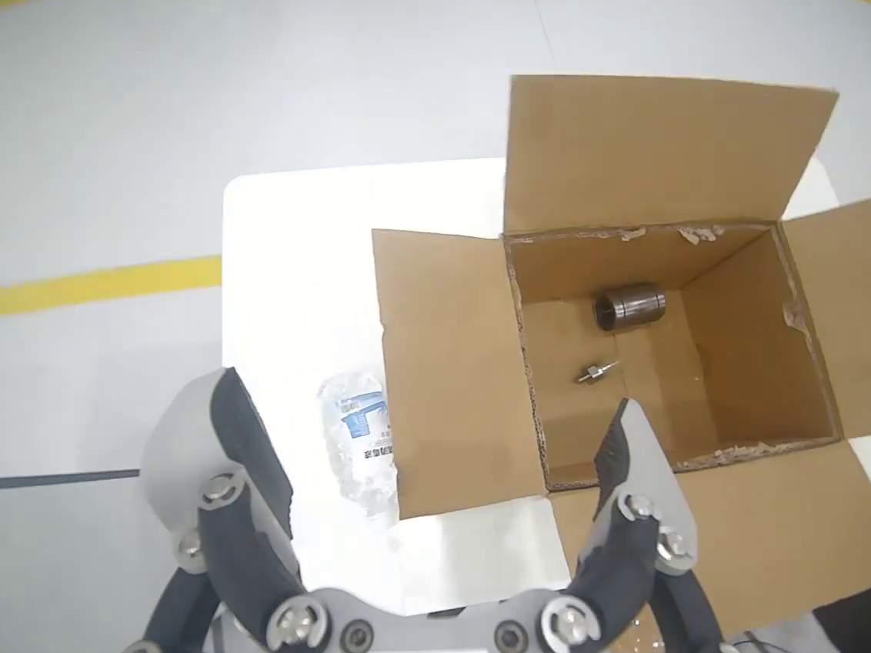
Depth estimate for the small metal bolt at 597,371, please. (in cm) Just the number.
46.2
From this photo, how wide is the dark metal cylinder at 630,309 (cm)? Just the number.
5.1
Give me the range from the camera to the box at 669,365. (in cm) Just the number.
49.3
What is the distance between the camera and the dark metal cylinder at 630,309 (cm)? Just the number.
45.1
